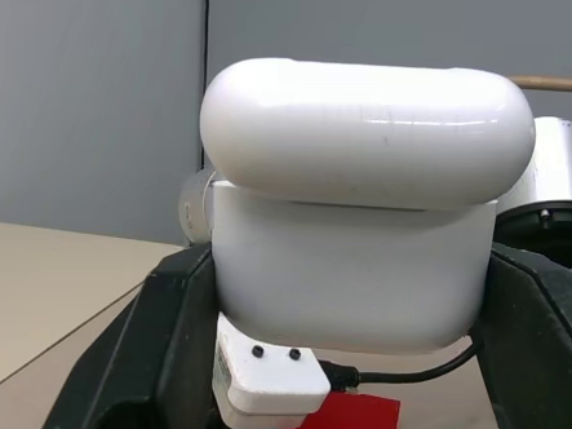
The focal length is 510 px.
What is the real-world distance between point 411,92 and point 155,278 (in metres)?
0.049

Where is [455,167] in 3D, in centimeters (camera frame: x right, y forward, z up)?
(2.5, 7.3, 0.7)

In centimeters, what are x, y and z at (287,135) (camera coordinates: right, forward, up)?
(0.0, 7.4, 1.1)

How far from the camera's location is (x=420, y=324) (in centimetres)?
8.8

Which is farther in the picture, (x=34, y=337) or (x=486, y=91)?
(x=34, y=337)

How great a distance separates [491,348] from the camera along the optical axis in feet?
0.286

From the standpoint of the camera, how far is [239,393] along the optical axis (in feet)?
0.680

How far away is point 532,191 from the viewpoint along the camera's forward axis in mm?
261

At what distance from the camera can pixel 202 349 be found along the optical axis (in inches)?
3.27

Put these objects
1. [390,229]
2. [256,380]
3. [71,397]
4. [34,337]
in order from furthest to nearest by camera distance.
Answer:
1. [34,337]
2. [256,380]
3. [390,229]
4. [71,397]

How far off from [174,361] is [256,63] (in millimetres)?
45

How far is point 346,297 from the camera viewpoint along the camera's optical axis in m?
0.089

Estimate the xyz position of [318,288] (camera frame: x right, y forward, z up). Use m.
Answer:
(0.006, 0.089, -0.013)

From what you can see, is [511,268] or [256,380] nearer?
[511,268]

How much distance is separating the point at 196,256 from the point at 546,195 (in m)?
0.226

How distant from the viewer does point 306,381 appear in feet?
0.705

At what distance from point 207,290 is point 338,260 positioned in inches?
0.93

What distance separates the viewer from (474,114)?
7.2 cm

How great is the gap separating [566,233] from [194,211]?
0.216 metres

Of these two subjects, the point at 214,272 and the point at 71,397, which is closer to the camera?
the point at 71,397

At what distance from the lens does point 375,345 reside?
9.1cm

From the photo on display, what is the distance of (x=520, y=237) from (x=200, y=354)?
9.02 inches

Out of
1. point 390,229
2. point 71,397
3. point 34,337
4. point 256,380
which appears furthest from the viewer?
point 34,337
